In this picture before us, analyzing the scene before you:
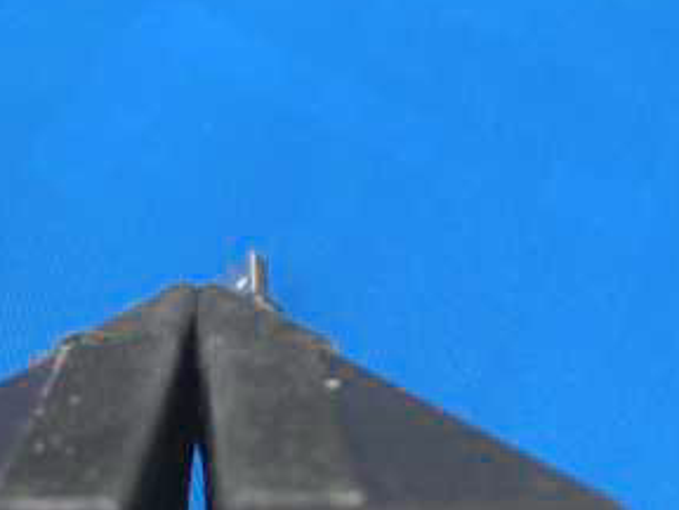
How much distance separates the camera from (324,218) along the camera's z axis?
319mm

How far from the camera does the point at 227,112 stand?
332 mm

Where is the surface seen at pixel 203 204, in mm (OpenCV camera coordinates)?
(-28, -10, 312)

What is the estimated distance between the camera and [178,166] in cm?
31.7

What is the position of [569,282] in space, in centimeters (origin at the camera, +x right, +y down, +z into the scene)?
(4.8, 0.6, 32.8)

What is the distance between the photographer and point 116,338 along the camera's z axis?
12.9 cm

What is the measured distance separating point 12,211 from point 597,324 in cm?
12.2

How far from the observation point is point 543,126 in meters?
0.359

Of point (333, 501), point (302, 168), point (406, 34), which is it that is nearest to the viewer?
point (333, 501)

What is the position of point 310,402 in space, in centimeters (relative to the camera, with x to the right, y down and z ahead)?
(-0.2, 1.0, 10.7)

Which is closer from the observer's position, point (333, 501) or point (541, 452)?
point (333, 501)

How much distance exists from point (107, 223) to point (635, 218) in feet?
0.394

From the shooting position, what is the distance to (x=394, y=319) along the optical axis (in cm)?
30.7

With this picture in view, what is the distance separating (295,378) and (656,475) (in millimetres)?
200

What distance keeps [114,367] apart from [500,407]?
0.189 m

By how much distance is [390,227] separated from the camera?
322 millimetres

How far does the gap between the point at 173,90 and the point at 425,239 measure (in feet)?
0.208

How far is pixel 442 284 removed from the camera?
1.040ft

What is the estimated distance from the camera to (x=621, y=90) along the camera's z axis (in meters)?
0.375

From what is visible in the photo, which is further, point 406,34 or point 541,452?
point 406,34

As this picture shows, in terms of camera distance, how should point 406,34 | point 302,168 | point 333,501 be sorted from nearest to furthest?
point 333,501 < point 302,168 < point 406,34
